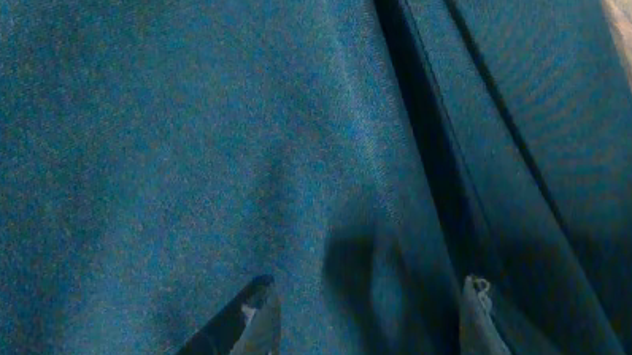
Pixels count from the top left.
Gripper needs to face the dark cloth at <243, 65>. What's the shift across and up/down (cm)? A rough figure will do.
left by 3; up by 3
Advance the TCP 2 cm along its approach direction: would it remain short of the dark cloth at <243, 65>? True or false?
true
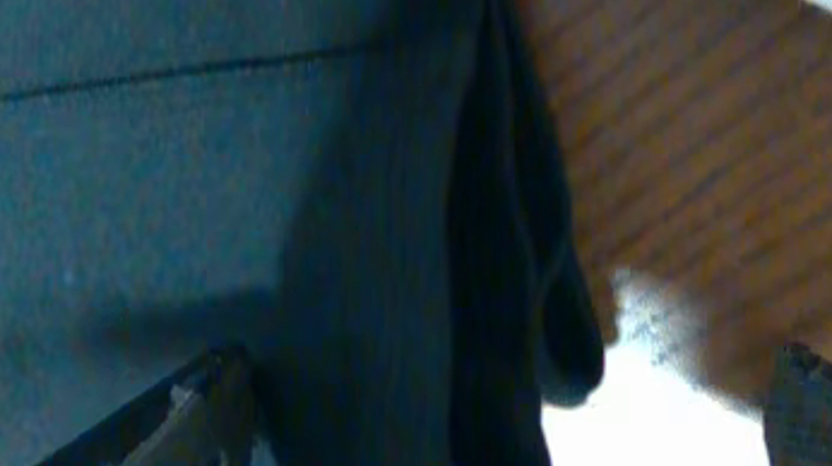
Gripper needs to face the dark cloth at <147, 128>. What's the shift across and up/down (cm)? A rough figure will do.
left by 6; up by 2
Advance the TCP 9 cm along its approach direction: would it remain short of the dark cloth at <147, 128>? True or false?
false
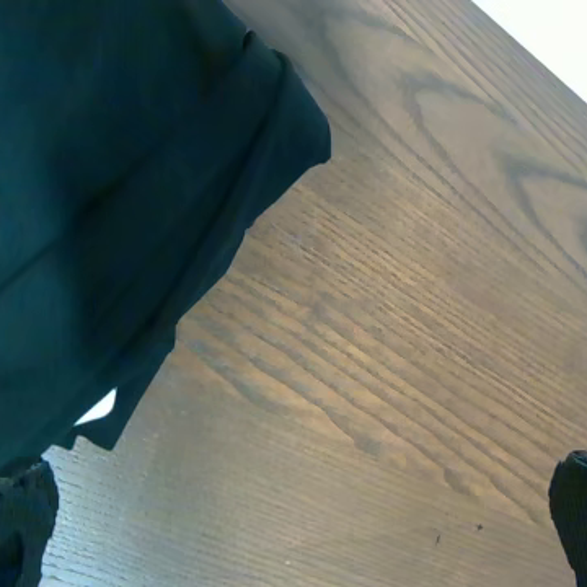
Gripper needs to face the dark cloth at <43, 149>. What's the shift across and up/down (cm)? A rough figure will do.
left by 10; up by 3
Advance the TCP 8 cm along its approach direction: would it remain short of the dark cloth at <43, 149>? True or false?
true
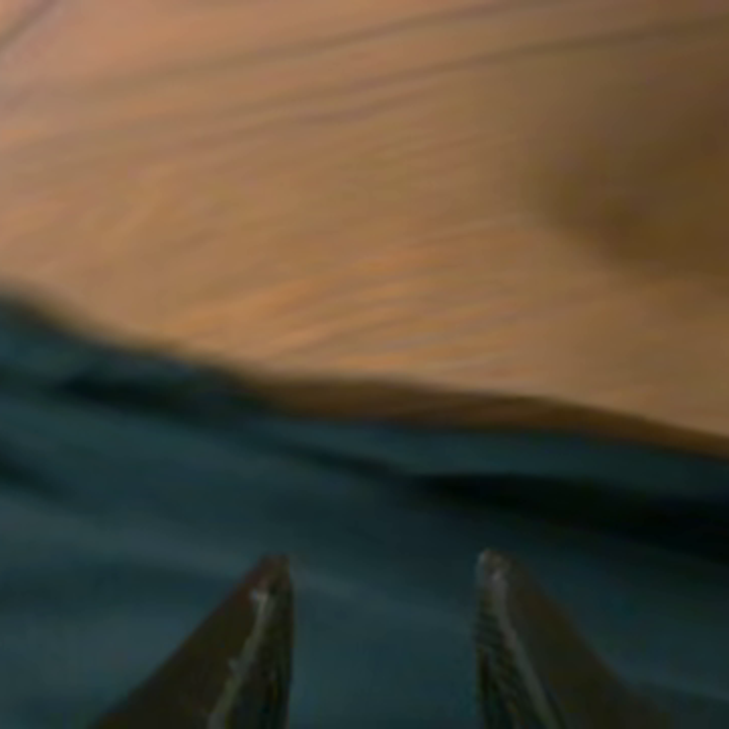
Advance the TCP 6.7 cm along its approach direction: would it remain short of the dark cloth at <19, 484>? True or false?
true
